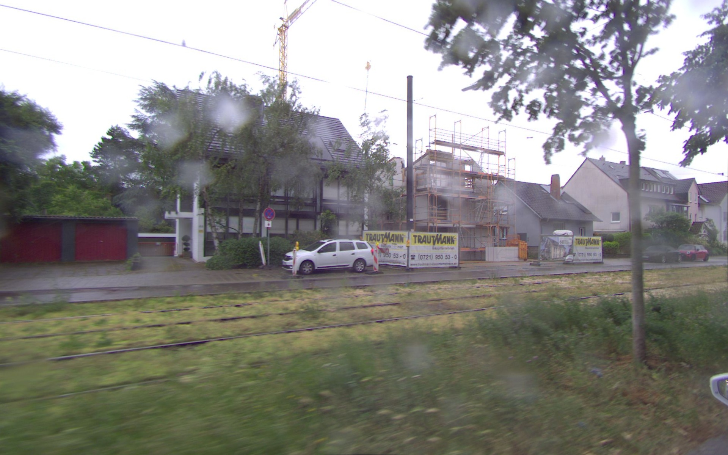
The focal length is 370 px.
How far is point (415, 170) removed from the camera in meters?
30.3

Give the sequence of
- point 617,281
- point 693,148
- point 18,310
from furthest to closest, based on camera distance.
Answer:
point 617,281, point 693,148, point 18,310

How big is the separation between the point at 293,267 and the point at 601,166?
155 feet

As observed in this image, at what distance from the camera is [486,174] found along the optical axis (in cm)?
3049

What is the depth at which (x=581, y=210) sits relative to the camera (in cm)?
4073

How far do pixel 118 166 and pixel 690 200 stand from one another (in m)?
73.6

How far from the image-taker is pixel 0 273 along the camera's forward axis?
591 inches

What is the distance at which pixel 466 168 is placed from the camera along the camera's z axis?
30586 mm

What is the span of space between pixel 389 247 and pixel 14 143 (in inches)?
688

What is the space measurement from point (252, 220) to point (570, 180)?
44450 mm

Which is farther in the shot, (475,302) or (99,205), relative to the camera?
(99,205)

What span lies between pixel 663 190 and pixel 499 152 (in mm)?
32750

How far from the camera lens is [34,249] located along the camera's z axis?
65.4ft

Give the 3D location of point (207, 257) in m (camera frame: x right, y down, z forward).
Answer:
(-8.05, 1.34, 18.89)

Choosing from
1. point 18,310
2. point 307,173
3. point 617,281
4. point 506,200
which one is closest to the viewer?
point 18,310

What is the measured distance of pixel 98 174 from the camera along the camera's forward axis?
163 ft

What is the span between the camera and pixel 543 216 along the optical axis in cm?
3754

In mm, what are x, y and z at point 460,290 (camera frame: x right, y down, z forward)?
(2796, 1720, 11115)

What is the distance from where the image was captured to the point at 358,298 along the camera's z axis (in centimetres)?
952

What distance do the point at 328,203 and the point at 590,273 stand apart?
16270 mm

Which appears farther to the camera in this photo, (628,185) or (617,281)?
(628,185)

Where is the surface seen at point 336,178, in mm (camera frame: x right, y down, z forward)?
(-2163, -3574, 26536)

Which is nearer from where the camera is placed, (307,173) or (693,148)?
(693,148)
